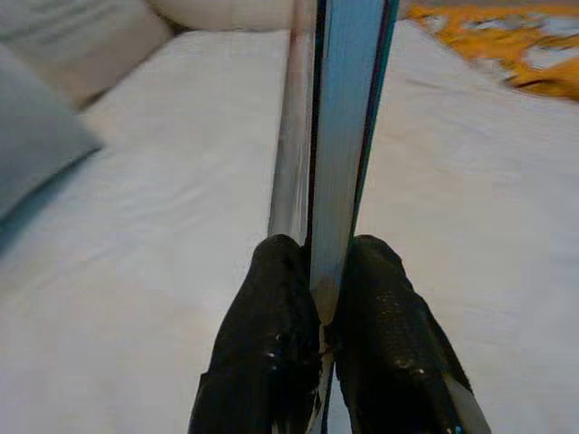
The segment joining the surface at (71, 259) and the surface at (220, 200) has a length of 16.5 cm.
Judging by eye, the surface at (220, 200) is 43.8 cm from the camera.
From the viewpoint of this photo, the surface at (71, 259) is 36.4 cm away.
Looking through the camera, the surface at (280, 91) is about 70.6 cm away.
